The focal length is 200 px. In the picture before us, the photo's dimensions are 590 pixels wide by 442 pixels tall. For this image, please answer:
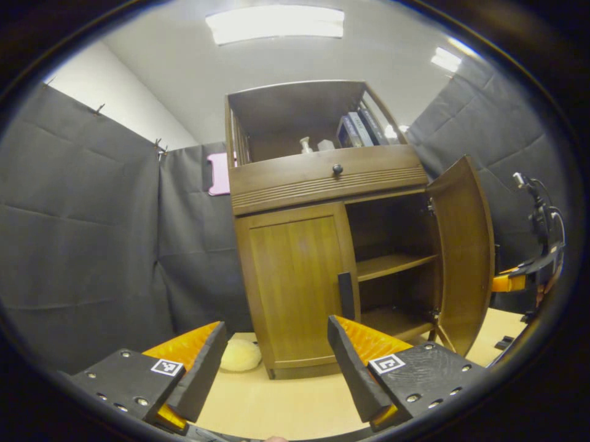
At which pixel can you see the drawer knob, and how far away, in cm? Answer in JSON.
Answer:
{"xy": [338, 169], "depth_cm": 31.2}

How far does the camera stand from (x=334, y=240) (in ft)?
0.994

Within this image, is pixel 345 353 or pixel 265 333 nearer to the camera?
pixel 345 353

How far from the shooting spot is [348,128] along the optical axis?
452 millimetres

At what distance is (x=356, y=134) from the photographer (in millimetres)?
442

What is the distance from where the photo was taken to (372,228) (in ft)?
1.736

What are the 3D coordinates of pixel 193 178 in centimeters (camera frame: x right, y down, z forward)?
(-50.5, -24.6, 87.9)

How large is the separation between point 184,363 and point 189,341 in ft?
0.087

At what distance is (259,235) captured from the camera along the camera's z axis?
31.1 cm

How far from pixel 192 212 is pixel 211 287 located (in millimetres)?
400

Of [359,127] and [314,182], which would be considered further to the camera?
[359,127]

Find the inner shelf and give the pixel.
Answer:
[394, 264]

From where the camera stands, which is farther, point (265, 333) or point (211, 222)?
point (211, 222)

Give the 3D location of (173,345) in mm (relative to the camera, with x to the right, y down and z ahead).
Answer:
(-75, 91, 83)

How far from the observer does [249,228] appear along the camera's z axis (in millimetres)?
313

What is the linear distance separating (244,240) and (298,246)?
0.286ft

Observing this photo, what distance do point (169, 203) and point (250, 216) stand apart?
2.401 ft

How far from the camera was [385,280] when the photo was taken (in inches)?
21.40

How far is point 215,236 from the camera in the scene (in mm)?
816
